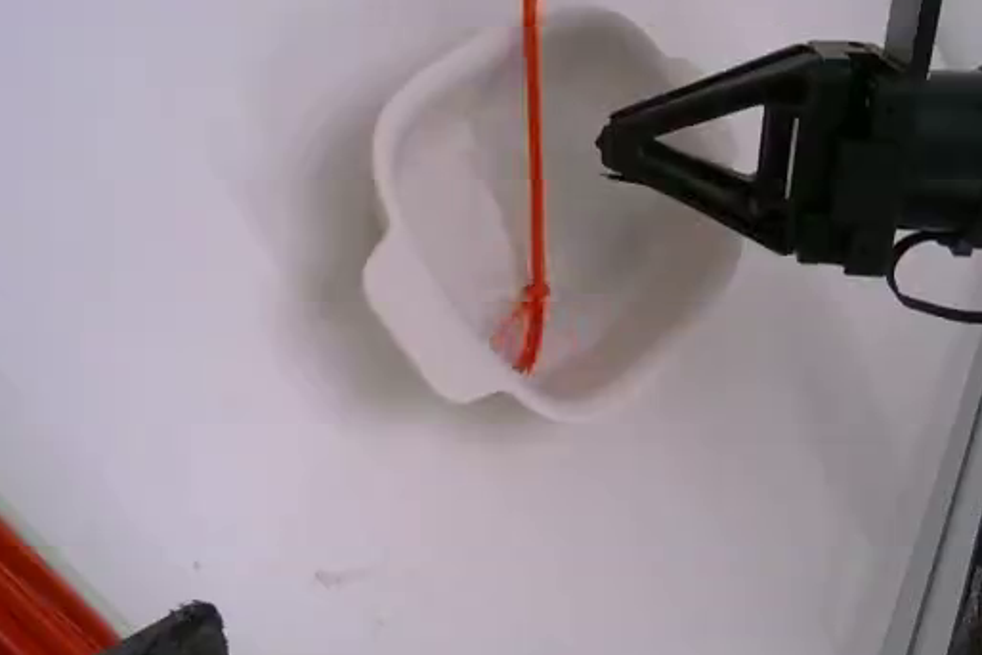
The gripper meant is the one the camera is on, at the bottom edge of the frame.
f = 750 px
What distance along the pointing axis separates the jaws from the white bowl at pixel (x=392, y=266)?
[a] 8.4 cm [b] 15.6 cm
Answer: [b]
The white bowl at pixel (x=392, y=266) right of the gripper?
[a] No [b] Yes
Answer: [a]
